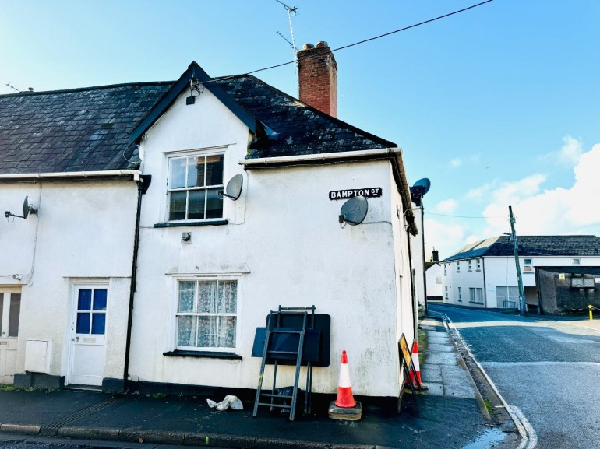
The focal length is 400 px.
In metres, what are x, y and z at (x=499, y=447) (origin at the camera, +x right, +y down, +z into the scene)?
(2.72, 3.04, 5.41)

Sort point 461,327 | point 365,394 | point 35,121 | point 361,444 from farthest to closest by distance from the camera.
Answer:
1. point 461,327
2. point 35,121
3. point 365,394
4. point 361,444

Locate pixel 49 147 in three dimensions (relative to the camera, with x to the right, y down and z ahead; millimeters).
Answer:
(-6245, -1923, 9891)

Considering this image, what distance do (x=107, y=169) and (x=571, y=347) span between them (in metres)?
15.6

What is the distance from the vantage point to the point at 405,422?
613cm

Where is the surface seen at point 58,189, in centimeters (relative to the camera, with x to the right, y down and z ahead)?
(-534, -78, 878)

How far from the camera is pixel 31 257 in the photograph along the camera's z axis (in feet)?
28.2

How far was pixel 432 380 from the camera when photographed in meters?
8.81

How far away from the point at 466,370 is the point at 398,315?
4000mm

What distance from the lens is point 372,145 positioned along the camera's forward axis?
291 inches

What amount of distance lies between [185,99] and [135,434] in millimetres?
6429

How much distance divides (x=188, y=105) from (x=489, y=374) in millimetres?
9621

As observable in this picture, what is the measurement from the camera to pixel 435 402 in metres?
7.17

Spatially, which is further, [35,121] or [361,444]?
[35,121]

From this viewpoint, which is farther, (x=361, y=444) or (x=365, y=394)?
(x=365, y=394)

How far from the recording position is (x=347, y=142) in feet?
25.0

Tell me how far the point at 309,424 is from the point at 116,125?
28.0 ft

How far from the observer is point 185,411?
671 cm

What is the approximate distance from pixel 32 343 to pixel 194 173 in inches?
190

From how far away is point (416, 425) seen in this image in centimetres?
606

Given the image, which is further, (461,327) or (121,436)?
(461,327)

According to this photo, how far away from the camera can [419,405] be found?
6.97 meters

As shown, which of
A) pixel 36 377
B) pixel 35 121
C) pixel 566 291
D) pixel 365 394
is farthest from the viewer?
pixel 566 291
